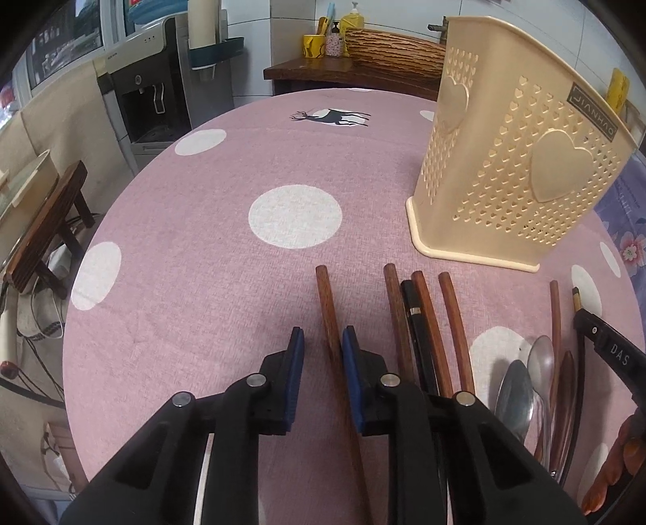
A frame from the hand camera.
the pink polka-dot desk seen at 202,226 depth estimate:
0.18 m
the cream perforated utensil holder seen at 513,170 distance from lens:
0.10 m
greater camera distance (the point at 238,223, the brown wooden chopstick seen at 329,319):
The point at 238,223
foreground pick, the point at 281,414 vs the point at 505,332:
The point at 281,414
